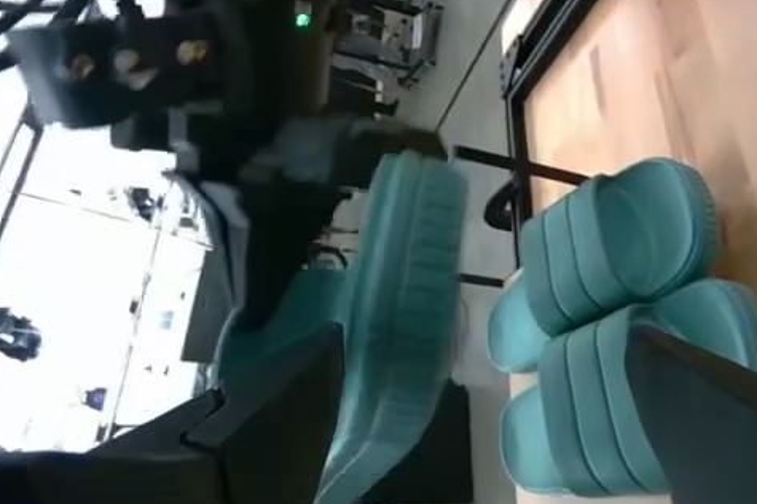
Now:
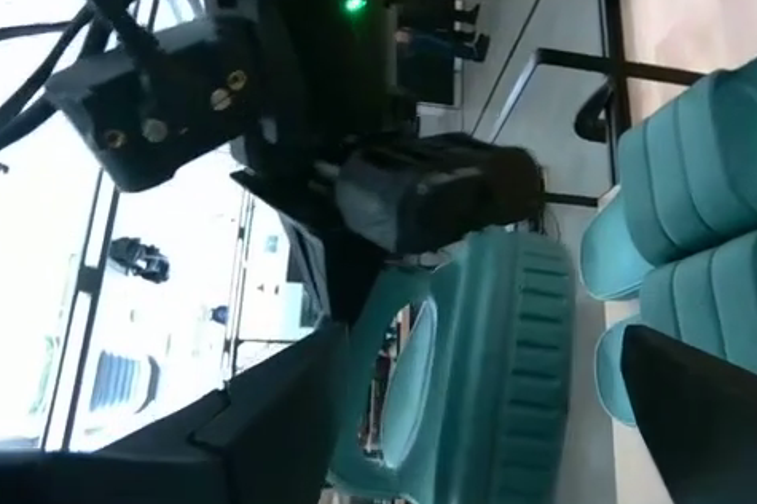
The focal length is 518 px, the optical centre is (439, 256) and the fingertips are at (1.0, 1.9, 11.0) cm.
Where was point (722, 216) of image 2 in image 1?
[604, 293]
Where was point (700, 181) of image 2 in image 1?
[587, 263]
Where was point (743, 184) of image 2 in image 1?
[619, 267]
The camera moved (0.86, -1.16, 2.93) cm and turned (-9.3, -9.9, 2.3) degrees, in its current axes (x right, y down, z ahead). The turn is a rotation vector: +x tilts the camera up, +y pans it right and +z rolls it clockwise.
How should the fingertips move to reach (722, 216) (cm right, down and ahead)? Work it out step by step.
Same point in image 1: (604, 293)
Lens distortion: small
Without the rotation = (604, 293) rotated by (9.3, 9.9, -2.3) degrees = (710, 199)
Shift in y = 199 - 216 = -17 px
Pixels from centre = 199 - 256 = -57 px
Depth = (focal length × move down - pixels from centre × move ahead) / shift = (518 × (-1.16) - (-57) × 2.93) / (-17) = (-600.88 - (-167.01)) / (-17) = -433.87 / (-17) = 25.5 cm
Right of the camera ≈ 14.1 cm
Down from the camera ≈ -2.0 cm
Offset = (right, down, depth) - fingertips = (14.1, -2.0, 25.5) - (1.0, 1.9, 11.0) = (13.1, -3.9, 14.5) cm
Between the fingers? no
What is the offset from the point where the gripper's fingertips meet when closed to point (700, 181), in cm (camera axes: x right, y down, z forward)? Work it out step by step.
Same point in image 1: (587, 263)
Lens distortion: small, but the point shifts too little to triangulate reliably
Depth by eye ≈ 27.3 cm
Right of the camera = (x - centre x) × depth / focal length = (700 - 439) × 27.3 / 518 = 13.8 cm
Down from the camera = (y - centre y) × depth / focal length = (181 - 256) × 27.3 / 518 = -4.0 cm
Offset = (right, down, depth) - fingertips = (13.8, -4.0, 27.3) - (1.0, 1.9, 11.0) = (12.8, -5.9, 16.3) cm
Between the fingers? no
